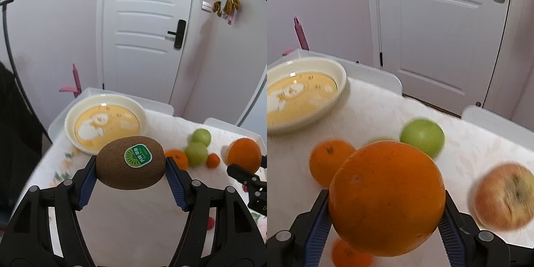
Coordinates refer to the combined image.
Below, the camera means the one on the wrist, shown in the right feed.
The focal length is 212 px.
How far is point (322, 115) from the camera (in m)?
0.299
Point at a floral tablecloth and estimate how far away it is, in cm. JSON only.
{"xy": [272, 199], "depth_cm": 22.4}
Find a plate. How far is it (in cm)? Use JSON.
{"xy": [341, 78], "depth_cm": 33.6}
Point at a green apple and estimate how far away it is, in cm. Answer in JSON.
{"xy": [422, 137], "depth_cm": 22.3}
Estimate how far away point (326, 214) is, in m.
0.096
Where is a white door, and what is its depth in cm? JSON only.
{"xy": [444, 9], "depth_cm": 90.8}
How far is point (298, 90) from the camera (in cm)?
35.6
